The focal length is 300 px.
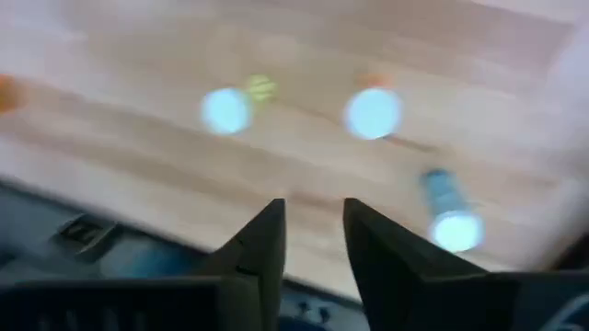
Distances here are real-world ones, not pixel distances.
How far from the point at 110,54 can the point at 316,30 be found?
174 millimetres

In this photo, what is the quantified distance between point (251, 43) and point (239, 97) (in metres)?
0.063

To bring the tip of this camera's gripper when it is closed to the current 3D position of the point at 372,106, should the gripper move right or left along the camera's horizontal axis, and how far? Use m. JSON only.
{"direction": "right", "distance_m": 0.031}

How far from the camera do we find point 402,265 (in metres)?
0.065

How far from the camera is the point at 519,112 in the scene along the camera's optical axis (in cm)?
19.7

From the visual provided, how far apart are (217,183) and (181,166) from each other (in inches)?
1.52

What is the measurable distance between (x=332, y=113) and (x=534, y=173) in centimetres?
15.1

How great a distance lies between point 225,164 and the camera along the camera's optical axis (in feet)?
0.902

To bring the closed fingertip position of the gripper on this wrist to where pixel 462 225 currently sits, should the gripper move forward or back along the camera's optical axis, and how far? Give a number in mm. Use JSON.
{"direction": "forward", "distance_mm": 77}

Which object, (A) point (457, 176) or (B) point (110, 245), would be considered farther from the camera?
(B) point (110, 245)

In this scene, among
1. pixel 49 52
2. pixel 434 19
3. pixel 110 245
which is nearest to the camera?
pixel 434 19

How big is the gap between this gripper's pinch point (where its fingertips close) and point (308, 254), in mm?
212

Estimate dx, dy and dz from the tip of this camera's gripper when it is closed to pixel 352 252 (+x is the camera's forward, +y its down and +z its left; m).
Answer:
(-0.012, 0.010, -0.009)

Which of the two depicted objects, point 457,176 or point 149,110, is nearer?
point 457,176

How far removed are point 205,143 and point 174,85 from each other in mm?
55

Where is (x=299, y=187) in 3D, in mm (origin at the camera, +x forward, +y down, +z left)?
(268, 21, -6)

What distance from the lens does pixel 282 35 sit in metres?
0.207

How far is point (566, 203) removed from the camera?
219 mm

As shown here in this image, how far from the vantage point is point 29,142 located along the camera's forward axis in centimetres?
32.7

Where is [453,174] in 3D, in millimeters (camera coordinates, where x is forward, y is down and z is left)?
(228, 8, -123)

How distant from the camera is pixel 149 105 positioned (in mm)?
264

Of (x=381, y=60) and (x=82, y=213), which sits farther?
(x=82, y=213)

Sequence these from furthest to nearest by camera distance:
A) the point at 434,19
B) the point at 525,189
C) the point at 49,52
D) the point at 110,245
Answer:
the point at 110,245, the point at 49,52, the point at 525,189, the point at 434,19

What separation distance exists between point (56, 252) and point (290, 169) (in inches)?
10.51

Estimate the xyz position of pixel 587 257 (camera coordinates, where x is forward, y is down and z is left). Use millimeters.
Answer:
(224, 71, -222)

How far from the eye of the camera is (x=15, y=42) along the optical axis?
267mm

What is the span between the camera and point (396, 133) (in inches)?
8.81
